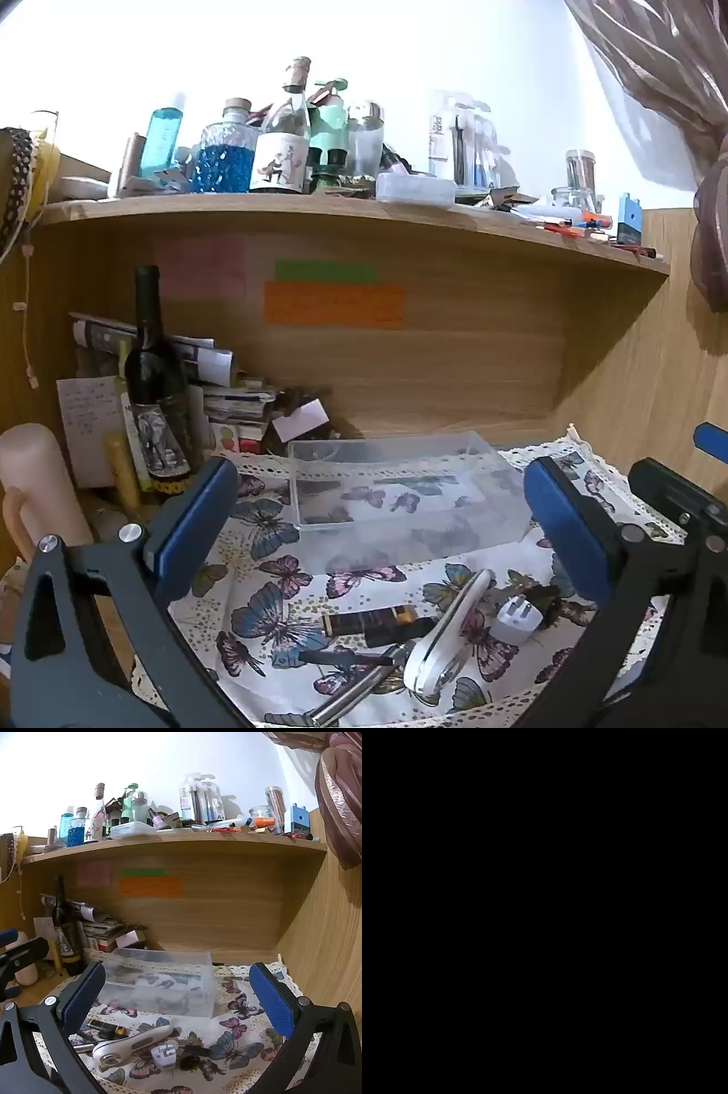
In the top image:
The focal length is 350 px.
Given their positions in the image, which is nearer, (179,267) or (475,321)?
(179,267)

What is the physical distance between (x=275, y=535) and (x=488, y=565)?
9.19 inches

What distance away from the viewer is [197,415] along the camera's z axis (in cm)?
36.8

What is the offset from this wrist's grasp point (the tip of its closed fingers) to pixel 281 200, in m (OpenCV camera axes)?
(-0.073, -0.163, 0.115)

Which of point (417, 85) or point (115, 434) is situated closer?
point (115, 434)

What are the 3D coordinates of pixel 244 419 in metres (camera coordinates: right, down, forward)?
(-0.146, 0.069, 0.401)

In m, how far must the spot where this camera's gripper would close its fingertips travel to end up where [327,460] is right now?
0.325

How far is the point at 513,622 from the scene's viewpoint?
0.207 metres

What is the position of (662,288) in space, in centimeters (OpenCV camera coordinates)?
(40.6, -10.4, 33.1)

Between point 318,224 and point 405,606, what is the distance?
374 millimetres

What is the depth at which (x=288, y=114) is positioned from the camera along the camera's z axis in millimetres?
261

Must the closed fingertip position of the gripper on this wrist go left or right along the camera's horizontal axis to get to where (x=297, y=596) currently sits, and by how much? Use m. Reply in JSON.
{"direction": "left", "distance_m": 0.071}

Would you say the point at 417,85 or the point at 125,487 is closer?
the point at 125,487

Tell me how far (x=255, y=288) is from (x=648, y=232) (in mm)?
581

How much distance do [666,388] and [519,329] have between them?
0.887 feet

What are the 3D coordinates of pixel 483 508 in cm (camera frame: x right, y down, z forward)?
(11.8, 14.5, 30.7)

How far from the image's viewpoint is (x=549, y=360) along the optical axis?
56.5 centimetres

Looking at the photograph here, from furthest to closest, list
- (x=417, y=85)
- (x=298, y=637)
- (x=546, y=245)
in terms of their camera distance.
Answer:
(x=417, y=85) → (x=546, y=245) → (x=298, y=637)

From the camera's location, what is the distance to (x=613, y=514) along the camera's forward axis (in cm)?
36.4

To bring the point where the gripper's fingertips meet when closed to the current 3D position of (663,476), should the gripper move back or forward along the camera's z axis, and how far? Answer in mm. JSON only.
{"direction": "back", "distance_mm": 34}

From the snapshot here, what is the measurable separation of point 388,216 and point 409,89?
0.362 m

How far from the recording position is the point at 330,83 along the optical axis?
1.118ft

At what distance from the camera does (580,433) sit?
50.4cm

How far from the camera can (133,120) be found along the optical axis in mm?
345

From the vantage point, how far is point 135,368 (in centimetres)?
29.0

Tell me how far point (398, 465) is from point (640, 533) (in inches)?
17.11

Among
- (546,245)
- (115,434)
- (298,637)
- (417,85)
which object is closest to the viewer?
(298,637)
